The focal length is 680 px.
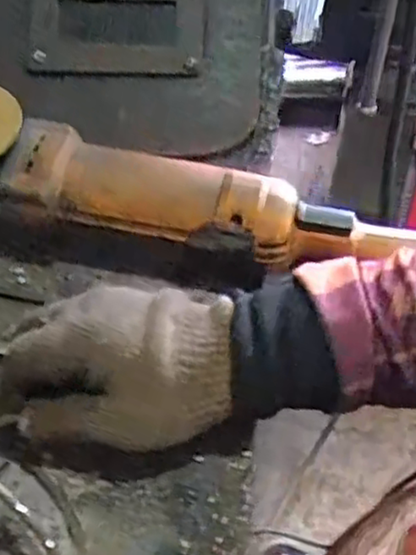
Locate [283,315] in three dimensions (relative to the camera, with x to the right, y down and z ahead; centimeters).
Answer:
(3.8, 1.9, 34.7)

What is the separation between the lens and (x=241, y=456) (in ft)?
1.299

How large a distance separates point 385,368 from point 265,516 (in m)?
1.002

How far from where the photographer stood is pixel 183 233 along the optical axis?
0.421m

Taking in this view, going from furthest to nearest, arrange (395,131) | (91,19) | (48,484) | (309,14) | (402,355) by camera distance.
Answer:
(395,131) > (309,14) > (91,19) > (48,484) > (402,355)

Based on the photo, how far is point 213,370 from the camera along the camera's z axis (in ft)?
1.139

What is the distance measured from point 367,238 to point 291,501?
945 mm

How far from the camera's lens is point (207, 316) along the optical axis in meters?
0.359

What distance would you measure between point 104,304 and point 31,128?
14.9cm

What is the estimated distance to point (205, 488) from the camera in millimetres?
382

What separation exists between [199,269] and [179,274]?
0.015m

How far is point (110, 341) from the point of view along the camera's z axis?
0.342 meters

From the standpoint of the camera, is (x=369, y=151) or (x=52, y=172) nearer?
(x=52, y=172)

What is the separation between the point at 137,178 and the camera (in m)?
0.436

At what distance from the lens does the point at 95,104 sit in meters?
0.519

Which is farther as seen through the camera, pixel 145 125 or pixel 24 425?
pixel 145 125

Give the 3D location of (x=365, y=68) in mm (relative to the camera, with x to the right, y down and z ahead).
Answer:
(356, -471, 1531)

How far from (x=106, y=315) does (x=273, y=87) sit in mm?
278

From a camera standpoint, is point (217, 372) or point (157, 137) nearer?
point (217, 372)

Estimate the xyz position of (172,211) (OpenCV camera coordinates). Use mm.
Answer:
(-22, -41, 422)

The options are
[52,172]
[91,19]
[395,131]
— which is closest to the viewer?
[52,172]

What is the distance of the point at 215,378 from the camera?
1.139 feet

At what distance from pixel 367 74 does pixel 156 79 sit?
113.8cm
